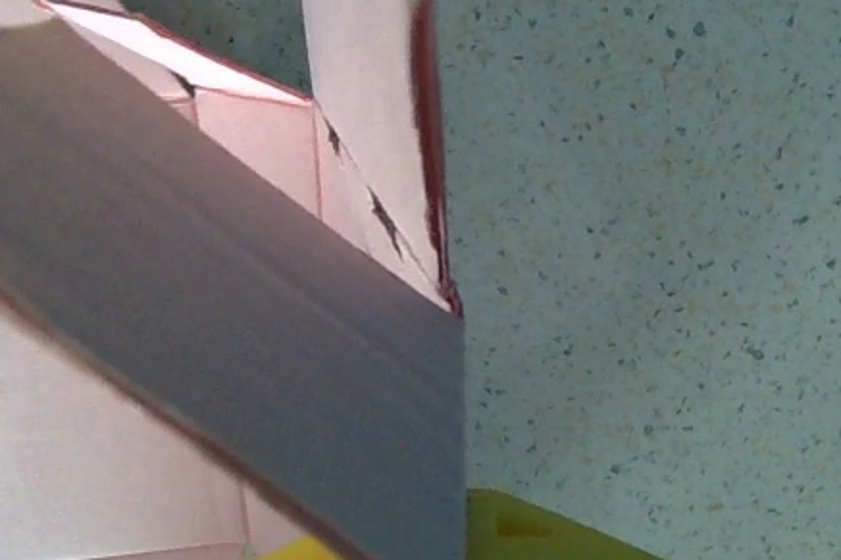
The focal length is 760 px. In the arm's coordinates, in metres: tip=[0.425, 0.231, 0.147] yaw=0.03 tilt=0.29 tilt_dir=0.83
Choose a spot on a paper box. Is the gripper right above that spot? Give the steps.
Paper box: at (24, 478)
Spot straight below the gripper: (358, 259)
Gap right in the picture ≈ -0.100 m
Gap up in the picture ≈ -0.058 m
Picture right, in the arm's axes = (cos(yaw), sin(yaw)) = (cos(0.03), sin(0.03)) = (1.000, 0.030)
Picture up, in the arm's axes = (-sin(yaw), cos(yaw)) = (-0.030, 1.000)
Move = gap right × picture right + gap up × picture up = -0.100 × (1.000, 0.030) + (-0.058) × (-0.030, 1.000) = (-0.098, -0.061) m
Goal = tip + move = (0.425, 0.231) + (-0.098, -0.061) = (0.327, 0.170) m
Length of the move = √((-0.098)² + (-0.061)²) = 0.115 m
Lined up (within 0.02 m)? 0.115 ≥ 0.02, so no
